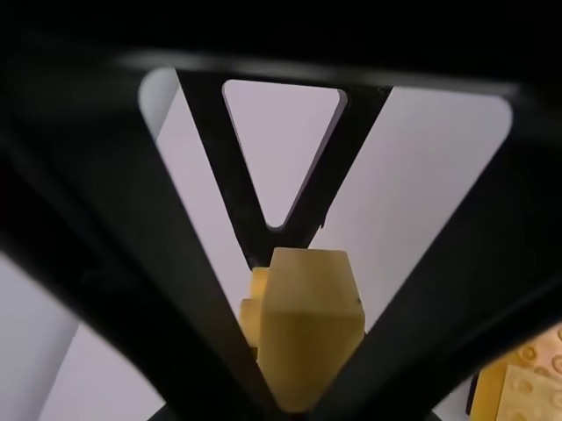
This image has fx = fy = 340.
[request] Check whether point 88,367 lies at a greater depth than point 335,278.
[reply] yes
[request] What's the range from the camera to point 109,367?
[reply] 38.2 cm
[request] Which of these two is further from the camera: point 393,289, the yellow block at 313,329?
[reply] point 393,289
